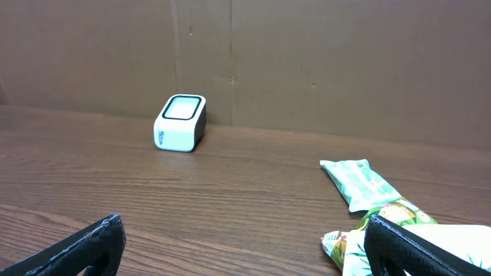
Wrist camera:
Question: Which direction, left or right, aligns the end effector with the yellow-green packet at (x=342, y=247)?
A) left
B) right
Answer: B

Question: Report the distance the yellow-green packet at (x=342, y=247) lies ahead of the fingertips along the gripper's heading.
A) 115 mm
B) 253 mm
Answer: A

